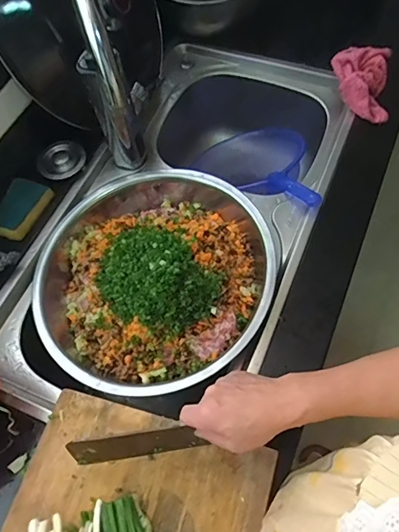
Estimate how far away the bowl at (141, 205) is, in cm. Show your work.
Edge pixels: (33, 280), (276, 280)
True span ≈ 38.2 cm
Span in pixels = 276 - 33 = 243 px
Focal length ≈ 440 px
Depth = focal length × true span / span in pixels = 440 × 38.2 / 243 = 69.2 cm
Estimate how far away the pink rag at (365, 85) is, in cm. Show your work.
Edge pixels: (371, 46), (371, 123)
True span ≈ 13.8 cm
Span in pixels = 123 - 46 = 77 px
Depth = focal length × true span / span in pixels = 440 × 13.8 / 77 = 78.9 cm
